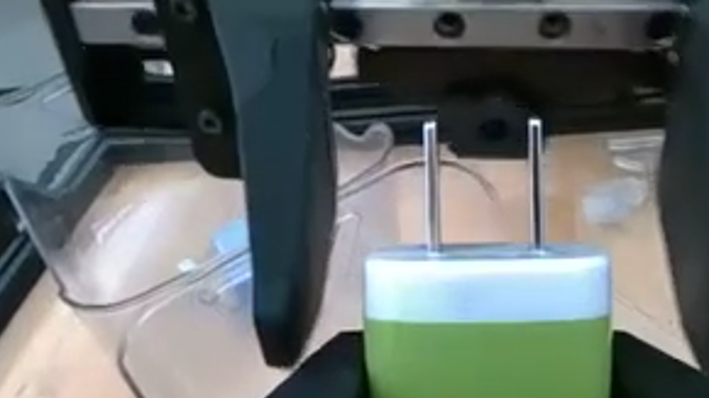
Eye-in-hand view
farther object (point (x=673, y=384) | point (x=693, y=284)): Point (x=693, y=284)
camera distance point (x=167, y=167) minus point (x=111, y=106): 17.1 inches
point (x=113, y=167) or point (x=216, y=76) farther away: Point (x=113, y=167)
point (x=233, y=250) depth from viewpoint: 20.2 inches
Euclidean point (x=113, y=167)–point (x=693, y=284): 22.3 inches
